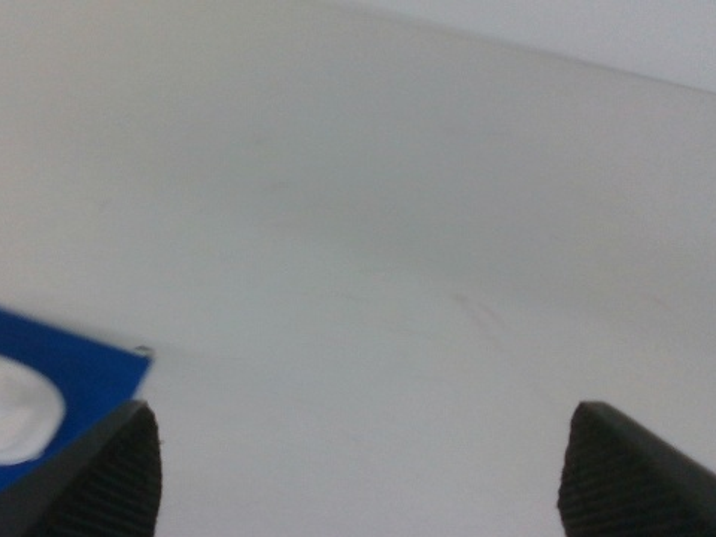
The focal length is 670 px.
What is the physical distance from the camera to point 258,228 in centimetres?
42.0

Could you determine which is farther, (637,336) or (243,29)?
(243,29)

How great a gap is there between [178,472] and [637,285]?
0.953ft

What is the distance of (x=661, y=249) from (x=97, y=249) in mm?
351

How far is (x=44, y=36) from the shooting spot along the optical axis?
1.631 ft

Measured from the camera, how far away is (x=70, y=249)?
0.40 meters

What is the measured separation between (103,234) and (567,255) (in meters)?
0.29

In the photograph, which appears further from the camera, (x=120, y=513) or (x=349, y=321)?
(x=349, y=321)

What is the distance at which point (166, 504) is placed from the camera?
0.33 metres

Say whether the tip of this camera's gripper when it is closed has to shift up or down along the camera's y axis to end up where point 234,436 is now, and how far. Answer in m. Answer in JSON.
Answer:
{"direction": "down", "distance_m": 0.056}

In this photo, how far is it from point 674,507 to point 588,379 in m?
0.32

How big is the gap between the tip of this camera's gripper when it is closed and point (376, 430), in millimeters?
248

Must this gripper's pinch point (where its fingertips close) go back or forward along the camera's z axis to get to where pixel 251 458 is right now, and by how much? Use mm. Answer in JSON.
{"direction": "forward", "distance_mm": 227}

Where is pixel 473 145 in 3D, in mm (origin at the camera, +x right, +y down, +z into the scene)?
(79, -85, 472)

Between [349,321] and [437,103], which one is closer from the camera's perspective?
[349,321]

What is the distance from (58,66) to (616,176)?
1.318 ft

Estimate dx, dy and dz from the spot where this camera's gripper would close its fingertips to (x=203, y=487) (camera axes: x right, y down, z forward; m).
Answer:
(-0.078, 0.078, 0.217)

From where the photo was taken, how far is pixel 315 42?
0.51 m

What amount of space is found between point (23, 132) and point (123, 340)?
18.0cm

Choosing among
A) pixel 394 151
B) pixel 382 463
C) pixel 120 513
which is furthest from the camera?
pixel 394 151

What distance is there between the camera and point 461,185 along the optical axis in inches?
17.83

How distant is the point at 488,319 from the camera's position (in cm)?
40.2

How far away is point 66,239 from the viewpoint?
1.326ft

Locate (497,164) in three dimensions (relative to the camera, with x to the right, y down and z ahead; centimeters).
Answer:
(9.4, -7.0, 46.5)

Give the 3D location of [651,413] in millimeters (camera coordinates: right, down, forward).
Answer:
(160, 80, 381)

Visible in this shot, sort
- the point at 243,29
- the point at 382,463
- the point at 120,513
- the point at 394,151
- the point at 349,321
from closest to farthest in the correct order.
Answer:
the point at 120,513
the point at 382,463
the point at 349,321
the point at 394,151
the point at 243,29

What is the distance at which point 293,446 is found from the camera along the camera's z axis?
0.35 m
